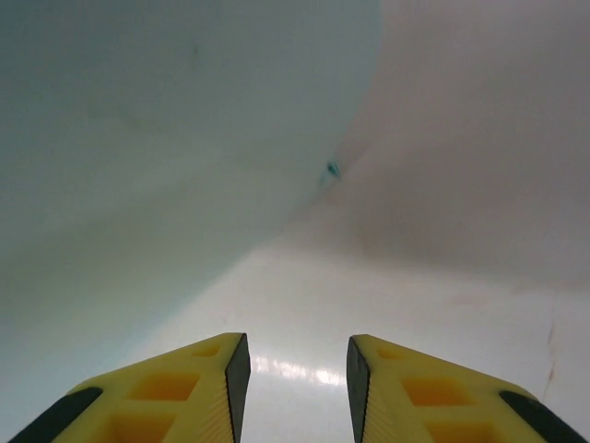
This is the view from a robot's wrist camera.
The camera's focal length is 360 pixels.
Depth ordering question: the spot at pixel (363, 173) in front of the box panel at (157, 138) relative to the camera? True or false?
True

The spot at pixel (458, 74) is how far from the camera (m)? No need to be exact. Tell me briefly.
Relative to the camera, the spot at pixel (458, 74) sits at a depth of 0.14 m.

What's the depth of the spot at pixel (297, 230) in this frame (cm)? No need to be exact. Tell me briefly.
From the viewpoint of this photo, the spot at pixel (297, 230) is 16 cm away.

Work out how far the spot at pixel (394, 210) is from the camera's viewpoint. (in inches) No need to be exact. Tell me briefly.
The spot at pixel (394, 210) sits 6 in from the camera.

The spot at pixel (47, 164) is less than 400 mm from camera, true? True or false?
True

